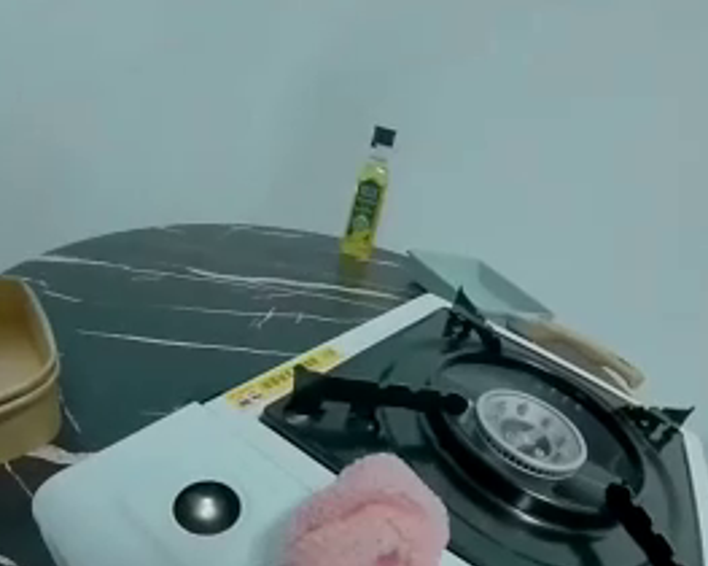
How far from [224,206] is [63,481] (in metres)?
1.00

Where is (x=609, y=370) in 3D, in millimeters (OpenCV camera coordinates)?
(288, 86, 407)

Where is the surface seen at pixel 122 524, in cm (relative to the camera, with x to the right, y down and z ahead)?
(-7.5, 7.3, 10.3)

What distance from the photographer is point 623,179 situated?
758 millimetres

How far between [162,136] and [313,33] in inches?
17.04

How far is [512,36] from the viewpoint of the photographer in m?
0.79

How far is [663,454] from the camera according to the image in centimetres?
21.2

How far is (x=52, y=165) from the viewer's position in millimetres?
648

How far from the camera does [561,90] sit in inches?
30.53

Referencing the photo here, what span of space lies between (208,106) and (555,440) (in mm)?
968

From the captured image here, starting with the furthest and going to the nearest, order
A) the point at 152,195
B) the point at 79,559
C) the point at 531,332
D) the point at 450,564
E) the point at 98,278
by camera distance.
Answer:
the point at 152,195 → the point at 531,332 → the point at 98,278 → the point at 450,564 → the point at 79,559

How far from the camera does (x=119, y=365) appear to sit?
301 mm

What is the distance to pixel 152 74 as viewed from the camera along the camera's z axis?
764mm

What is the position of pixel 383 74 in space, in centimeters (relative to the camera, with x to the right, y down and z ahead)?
(6.6, -47.9, 92.7)

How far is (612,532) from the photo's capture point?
0.474 ft

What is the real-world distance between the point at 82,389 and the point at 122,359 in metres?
0.05

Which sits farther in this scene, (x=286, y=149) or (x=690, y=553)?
(x=286, y=149)

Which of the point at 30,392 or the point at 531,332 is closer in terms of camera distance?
the point at 30,392

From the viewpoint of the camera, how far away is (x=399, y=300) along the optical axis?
0.56 meters

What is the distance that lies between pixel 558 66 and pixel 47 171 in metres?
0.97

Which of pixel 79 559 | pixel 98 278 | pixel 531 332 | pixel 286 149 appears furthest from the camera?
pixel 286 149

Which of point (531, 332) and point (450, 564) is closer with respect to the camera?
point (450, 564)

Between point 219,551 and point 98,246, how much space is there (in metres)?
0.53
